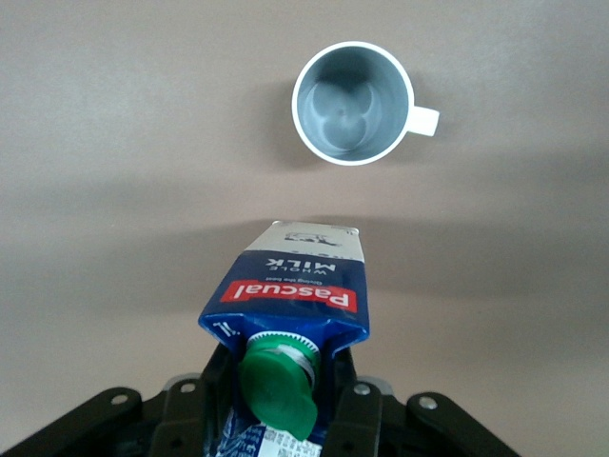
> What depth would a depth sensor at the camera report for the point at (555, 213)? Tell me briefly.
I'd say 14.3 inches.
> Give me the direct distance from the point at (546, 196) to the cup at (352, 101). Tell me briefly.
It's about 8.4 inches.
